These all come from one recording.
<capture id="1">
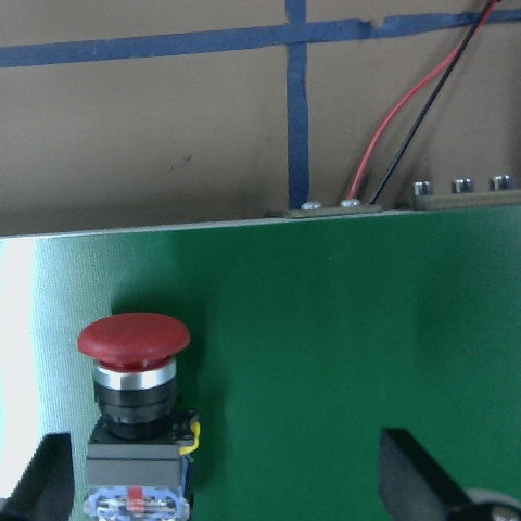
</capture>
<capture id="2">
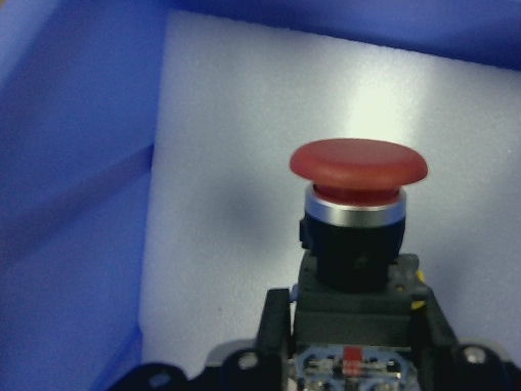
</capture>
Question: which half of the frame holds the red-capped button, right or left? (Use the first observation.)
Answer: left

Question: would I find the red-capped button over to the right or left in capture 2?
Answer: right

